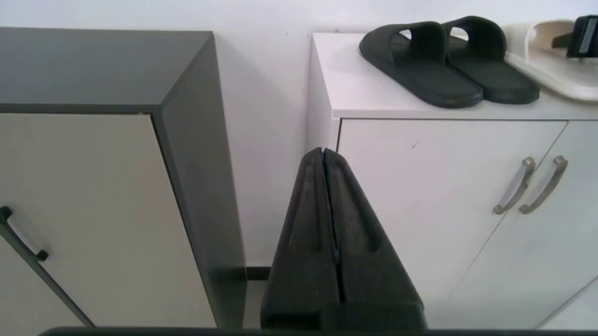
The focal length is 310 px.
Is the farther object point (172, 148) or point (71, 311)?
point (71, 311)

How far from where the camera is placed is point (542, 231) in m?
0.439

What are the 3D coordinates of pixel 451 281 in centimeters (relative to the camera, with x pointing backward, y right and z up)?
(-50.9, 25.7, -18.3)

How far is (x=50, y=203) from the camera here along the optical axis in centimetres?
36.7

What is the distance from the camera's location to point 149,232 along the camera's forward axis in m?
0.406

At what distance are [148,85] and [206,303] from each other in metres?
0.384

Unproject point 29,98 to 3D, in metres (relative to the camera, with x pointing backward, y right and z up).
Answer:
(-0.302, -0.268, 0.073)

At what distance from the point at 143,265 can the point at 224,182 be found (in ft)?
0.663

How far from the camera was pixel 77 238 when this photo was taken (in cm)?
40.9

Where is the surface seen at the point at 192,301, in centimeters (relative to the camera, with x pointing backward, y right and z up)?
(-52.7, -18.4, -22.5)

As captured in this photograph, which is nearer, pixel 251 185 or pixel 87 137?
pixel 87 137

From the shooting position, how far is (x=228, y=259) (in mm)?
637

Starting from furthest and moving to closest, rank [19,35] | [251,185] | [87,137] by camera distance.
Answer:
[251,185]
[19,35]
[87,137]

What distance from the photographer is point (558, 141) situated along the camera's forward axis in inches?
13.03

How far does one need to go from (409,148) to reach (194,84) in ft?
0.931

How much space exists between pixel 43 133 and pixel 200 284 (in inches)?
12.05

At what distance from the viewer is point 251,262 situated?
3.005 feet

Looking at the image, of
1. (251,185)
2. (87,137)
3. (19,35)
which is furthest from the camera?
(251,185)

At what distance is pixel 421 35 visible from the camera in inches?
14.93

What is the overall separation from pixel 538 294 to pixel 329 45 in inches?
23.41

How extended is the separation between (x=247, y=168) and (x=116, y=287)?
324 mm

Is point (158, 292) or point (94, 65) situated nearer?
point (94, 65)

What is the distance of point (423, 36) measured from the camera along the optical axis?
0.378 meters
